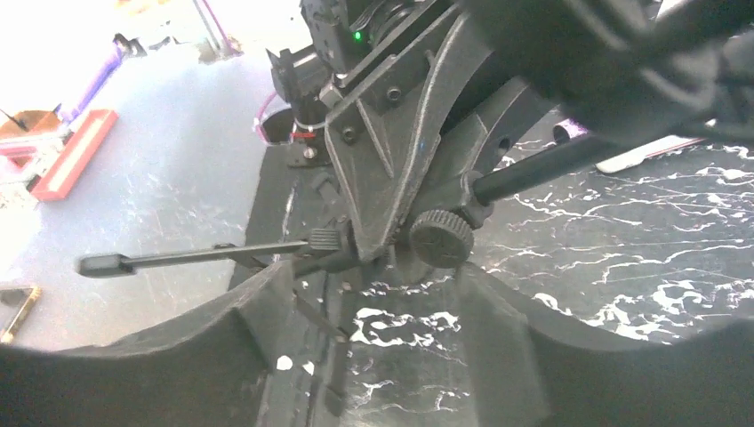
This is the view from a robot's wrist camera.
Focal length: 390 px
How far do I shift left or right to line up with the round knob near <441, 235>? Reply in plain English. For the round knob near <441, 235>: 1.0 inches right.
